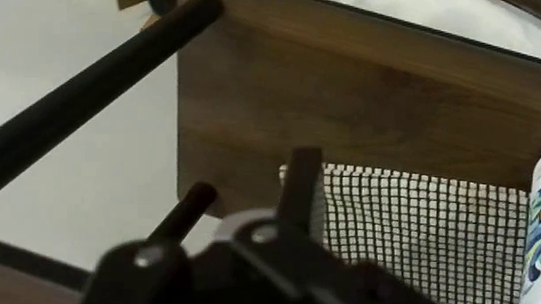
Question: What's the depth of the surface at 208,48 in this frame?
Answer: 0.640 meters

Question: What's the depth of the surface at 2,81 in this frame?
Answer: 1.164 meters

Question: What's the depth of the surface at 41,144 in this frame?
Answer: 0.406 meters

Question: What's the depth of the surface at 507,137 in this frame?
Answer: 0.559 meters

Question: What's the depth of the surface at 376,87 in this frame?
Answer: 0.587 meters

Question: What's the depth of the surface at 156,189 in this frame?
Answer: 1.026 meters

